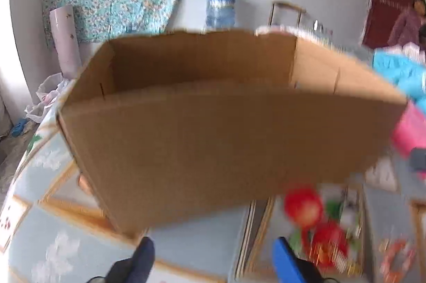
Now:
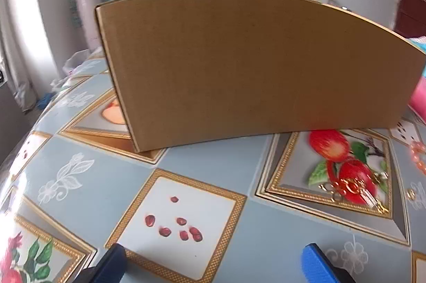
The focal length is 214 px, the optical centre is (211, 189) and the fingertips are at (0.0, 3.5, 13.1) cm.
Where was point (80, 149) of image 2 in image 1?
[63, 227]
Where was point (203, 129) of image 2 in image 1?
[182, 212]
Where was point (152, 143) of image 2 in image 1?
[134, 227]
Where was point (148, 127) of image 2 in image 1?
[128, 215]
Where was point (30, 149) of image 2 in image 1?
[13, 218]
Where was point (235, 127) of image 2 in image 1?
[213, 206]
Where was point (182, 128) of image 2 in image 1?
[161, 213]
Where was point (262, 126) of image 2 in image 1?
[240, 198]
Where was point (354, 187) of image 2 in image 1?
[326, 252]
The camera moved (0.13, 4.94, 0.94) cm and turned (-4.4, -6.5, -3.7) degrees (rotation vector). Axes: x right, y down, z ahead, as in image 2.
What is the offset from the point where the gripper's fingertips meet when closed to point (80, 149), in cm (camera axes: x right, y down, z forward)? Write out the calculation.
Match in image 1: (63, 227)
Lens distortion: too large to triangulate
Estimated depth: about 16.7 cm
Right of the camera: about -12.0 cm
Down from the camera: about -3.6 cm
From the fingertips = (right, down, depth) - fingertips = (-12.0, -3.6, 16.7) - (0.0, 3.5, 13.1) = (-12.0, -7.1, 3.6) cm
Between the fingers? no
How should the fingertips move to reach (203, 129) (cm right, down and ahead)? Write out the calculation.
Match in image 1: (182, 212)
Lens distortion: small
Without the rotation = (182, 212) rotated by (4.4, 6.5, 3.7) degrees = (206, 194)
Parallax in y = 194 - 129 = 65 px
Pixels from centre = 194 - 189 = 5 px
Depth = (focal length * move down - pixels from centre * move ahead) / parallax = (214 * 4.94 - 5 * 0.94) / 65 = (1057.16 - 4.7) / 65 = 1052.46 / 65 = 16.2 cm
Right of the camera = (x - centre x) * depth / focal length = (203 - 211) * 16.2 / 214 = -0.6 cm
Down from the camera = (y - centre y) * depth / focal length = (129 - 189) * 16.2 / 214 = -4.5 cm
From the fingertips = (right, down, depth) - fingertips = (-0.6, -4.5, 16.2) - (0.0, 3.5, 13.1) = (-0.6, -8.0, 3.1) cm
Between the fingers? no
